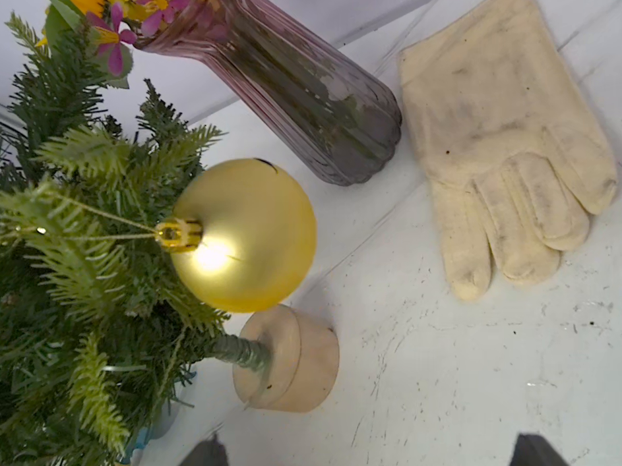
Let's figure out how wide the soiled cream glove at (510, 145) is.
About 135 millimetres across.
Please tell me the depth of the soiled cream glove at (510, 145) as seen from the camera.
The camera is 339 millimetres from the soiled cream glove at (510, 145).
